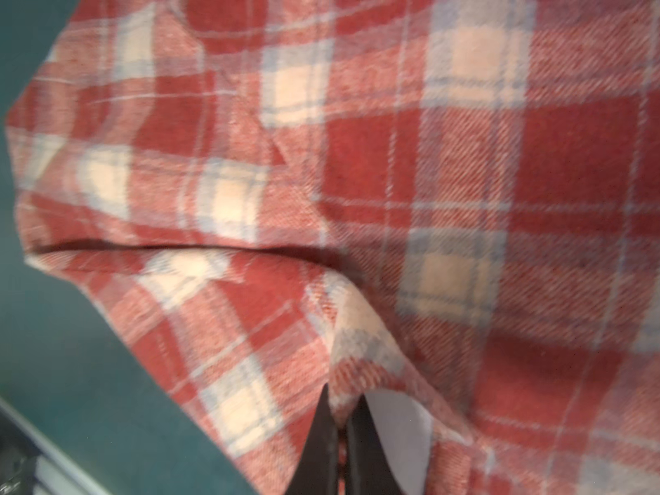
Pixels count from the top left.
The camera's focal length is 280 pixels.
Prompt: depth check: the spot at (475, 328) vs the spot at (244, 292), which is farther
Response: the spot at (244, 292)

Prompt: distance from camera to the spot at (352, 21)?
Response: roughly 0.134 m

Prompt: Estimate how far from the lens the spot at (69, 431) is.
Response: roughly 0.261 m

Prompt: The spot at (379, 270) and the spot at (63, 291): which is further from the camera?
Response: the spot at (63, 291)

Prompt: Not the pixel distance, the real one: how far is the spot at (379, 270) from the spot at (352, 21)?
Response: roughly 0.116 m

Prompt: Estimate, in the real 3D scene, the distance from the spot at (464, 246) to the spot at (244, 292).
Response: roughly 0.121 m

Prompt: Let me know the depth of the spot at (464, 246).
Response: roughly 0.129 m

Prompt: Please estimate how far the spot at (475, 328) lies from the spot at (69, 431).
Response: roughly 0.352 m

